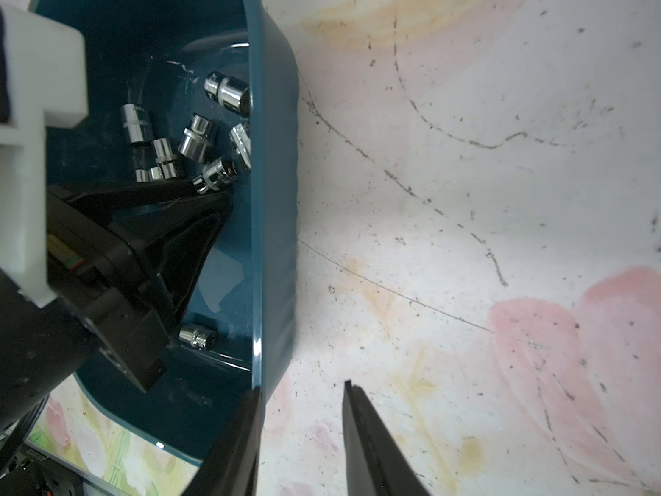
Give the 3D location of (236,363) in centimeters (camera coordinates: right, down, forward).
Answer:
(-7.3, 8.2, 21.4)

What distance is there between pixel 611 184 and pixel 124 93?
281mm

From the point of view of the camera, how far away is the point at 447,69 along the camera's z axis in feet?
0.472

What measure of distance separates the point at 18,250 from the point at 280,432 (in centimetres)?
19.9

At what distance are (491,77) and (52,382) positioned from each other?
232mm

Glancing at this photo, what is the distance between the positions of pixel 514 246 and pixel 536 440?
3.80 inches

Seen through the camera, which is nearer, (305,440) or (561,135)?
(561,135)

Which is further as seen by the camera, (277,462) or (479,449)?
(277,462)

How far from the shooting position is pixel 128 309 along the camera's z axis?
104 mm

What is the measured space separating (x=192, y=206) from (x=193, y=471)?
248 millimetres

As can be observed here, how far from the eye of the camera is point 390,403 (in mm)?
186

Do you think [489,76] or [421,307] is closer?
[489,76]

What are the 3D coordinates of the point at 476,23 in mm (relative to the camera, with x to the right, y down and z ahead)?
(66, -96, 138)

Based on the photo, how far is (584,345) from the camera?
0.150 meters

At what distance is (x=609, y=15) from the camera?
12.5 centimetres

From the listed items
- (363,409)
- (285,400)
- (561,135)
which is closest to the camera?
(363,409)

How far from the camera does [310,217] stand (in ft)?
0.588

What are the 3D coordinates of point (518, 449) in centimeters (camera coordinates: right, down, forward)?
(9.9, 10.0, 16.8)

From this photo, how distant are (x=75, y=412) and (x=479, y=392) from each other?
43.4cm

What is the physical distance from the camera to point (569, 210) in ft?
0.464

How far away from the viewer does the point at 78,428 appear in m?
0.321

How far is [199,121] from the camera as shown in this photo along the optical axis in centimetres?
17.8

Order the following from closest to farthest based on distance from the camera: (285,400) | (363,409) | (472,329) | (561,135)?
(363,409)
(561,135)
(472,329)
(285,400)
